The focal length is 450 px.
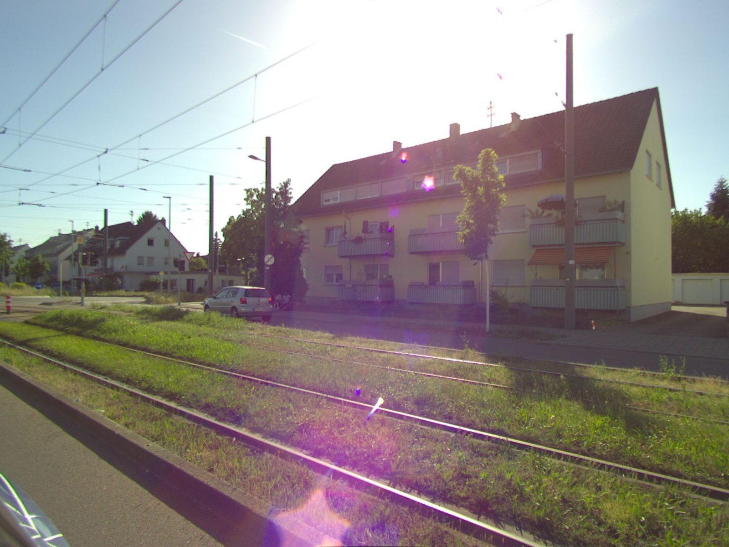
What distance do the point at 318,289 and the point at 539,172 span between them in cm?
1724

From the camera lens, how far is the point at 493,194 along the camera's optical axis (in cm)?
1482

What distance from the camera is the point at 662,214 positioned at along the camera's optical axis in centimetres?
2564

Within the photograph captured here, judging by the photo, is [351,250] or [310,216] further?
[310,216]

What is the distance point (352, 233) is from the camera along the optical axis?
102 ft

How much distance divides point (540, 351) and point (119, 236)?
263ft

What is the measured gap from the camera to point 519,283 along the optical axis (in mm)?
23167

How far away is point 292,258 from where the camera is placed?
30.4 metres

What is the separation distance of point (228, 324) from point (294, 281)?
1400cm

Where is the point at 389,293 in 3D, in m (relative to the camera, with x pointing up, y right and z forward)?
(-1.22, 1.56, 28.24)

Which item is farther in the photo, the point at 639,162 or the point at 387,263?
the point at 387,263

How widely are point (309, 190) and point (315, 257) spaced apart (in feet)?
24.7

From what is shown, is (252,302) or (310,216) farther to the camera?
(310,216)

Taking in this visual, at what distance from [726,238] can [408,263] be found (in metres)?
33.2

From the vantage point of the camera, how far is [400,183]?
28953 mm

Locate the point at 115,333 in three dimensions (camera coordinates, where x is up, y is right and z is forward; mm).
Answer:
(-1515, -6503, 12055)

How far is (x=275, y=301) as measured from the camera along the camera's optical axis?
18311mm

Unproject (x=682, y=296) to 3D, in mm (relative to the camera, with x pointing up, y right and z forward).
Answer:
(-1990, 28249, 39671)

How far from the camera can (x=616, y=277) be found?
790 inches

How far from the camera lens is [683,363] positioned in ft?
29.6

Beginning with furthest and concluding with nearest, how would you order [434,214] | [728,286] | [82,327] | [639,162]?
[728,286], [434,214], [639,162], [82,327]

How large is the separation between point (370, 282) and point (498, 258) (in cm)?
802

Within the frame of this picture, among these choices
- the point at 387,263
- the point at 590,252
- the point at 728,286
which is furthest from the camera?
the point at 728,286
